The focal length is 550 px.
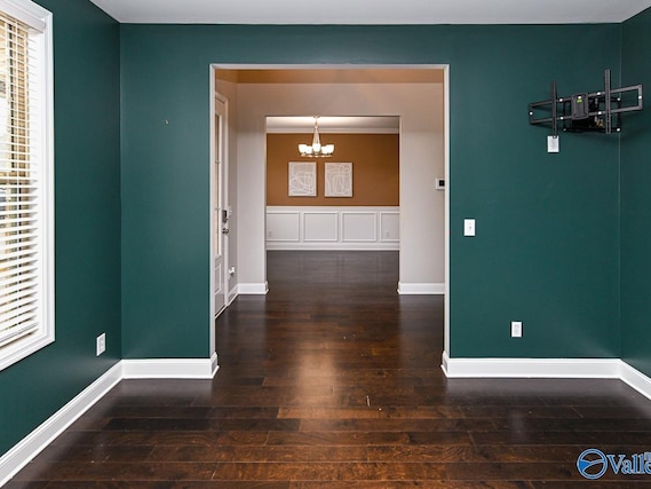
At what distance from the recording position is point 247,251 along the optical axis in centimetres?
698

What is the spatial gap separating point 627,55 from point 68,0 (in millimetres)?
3470

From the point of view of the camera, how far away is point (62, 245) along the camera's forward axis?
2920mm

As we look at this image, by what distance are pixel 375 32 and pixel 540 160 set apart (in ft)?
4.68

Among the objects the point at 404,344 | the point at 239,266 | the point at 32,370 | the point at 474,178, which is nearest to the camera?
the point at 32,370

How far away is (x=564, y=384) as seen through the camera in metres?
3.66

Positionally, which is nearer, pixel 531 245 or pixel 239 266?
pixel 531 245

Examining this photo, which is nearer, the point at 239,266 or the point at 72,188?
the point at 72,188

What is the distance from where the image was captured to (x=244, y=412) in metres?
3.15

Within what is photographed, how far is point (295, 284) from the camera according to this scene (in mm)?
7740

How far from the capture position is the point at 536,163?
376 cm

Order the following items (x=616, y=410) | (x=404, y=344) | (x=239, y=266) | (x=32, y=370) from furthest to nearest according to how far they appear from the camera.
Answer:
1. (x=239, y=266)
2. (x=404, y=344)
3. (x=616, y=410)
4. (x=32, y=370)

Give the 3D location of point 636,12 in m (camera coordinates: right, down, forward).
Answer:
(1.98, -1.48, 3.48)

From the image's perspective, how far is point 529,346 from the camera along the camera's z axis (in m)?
3.82

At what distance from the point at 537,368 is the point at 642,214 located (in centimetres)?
122

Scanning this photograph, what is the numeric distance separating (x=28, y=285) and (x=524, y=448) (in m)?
2.55

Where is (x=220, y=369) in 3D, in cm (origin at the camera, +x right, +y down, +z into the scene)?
(-77, 91, 397)

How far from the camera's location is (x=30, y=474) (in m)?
2.44

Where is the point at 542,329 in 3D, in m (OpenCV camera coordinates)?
(1.51, 0.59, 3.81)

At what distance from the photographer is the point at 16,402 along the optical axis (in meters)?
2.49

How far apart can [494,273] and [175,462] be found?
7.88 ft

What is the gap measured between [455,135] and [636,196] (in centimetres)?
122

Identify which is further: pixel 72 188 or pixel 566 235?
pixel 566 235
